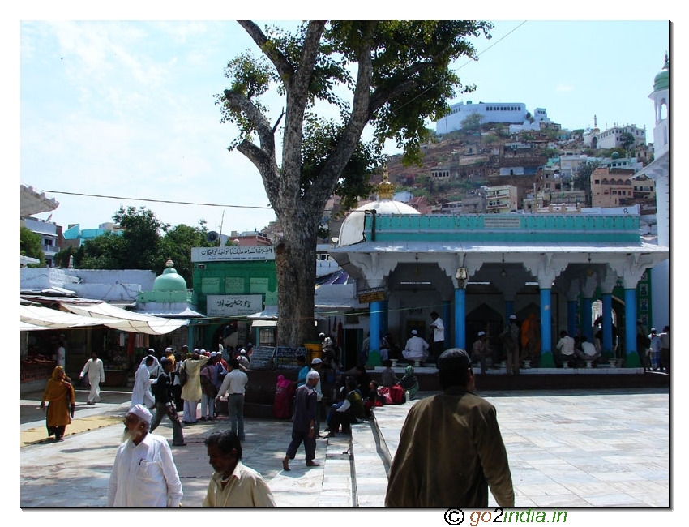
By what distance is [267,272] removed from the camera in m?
26.3

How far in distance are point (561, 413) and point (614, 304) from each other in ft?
38.9

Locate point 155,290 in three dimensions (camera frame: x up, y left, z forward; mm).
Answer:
(-1036, 7225, 25016)

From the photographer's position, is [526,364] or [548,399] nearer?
[548,399]

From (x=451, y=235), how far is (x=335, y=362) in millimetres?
4242

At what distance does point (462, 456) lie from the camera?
329 cm

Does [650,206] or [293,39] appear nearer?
[293,39]

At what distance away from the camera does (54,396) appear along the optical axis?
1075cm

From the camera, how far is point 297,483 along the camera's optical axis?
25.7 feet

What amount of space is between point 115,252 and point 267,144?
29.1 meters

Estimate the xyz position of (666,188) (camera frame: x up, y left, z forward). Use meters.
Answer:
(2.37, -10.19, 20.73)

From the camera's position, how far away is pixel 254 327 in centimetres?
2448

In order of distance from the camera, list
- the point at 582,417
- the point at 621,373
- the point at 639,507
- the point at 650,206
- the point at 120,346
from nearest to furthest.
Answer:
the point at 639,507 → the point at 582,417 → the point at 621,373 → the point at 120,346 → the point at 650,206

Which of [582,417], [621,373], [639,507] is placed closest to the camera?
[639,507]

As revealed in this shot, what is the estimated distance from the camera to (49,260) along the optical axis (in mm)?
55219

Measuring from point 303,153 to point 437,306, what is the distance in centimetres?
654

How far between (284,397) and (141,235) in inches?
1174

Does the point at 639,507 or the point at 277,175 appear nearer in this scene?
the point at 639,507

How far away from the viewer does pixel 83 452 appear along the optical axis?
9.84m

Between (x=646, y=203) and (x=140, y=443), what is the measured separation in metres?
72.8

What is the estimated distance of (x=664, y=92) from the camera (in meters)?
20.2

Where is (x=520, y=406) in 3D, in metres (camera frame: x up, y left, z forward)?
(-2.60, -3.21, 11.91)

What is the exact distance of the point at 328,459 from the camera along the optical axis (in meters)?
9.16
